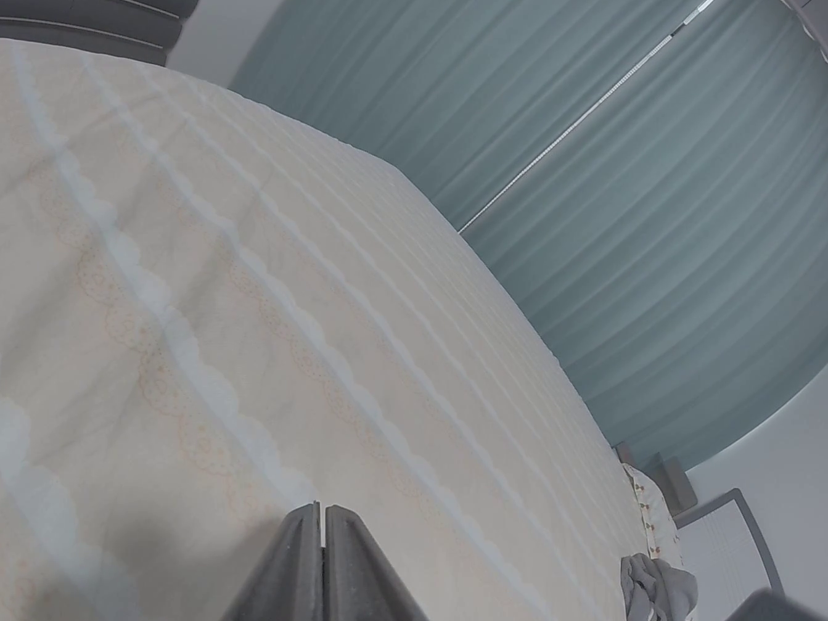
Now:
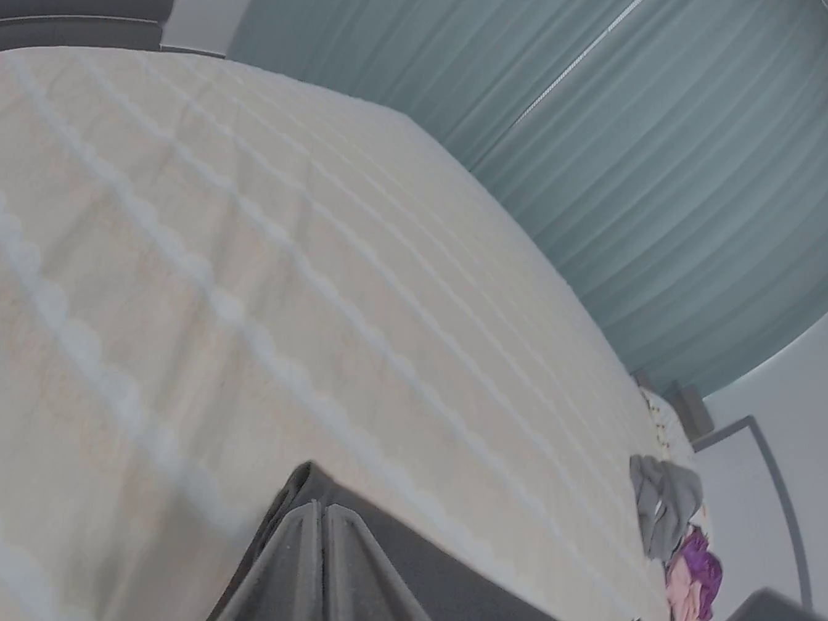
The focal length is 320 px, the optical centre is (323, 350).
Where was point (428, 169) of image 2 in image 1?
[415, 223]
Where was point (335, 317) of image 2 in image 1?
[220, 449]
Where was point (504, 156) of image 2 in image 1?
[494, 218]
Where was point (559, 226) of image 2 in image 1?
[547, 292]
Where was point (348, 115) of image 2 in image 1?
[330, 155]
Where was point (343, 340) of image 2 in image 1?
[227, 495]
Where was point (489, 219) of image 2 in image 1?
[478, 282]
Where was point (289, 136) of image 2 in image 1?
[240, 162]
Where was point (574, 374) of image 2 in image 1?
[569, 469]
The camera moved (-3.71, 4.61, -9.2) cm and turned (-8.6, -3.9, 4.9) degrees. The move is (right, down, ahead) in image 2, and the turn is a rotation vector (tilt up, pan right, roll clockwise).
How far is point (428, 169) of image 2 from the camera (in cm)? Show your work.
Same point in image 1: (415, 223)
Lens distortion: too large to triangulate
Depth: about 64.0 cm
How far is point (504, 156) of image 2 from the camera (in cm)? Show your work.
Same point in image 1: (494, 218)
Lens distortion: too large to triangulate
Depth: about 114.5 cm
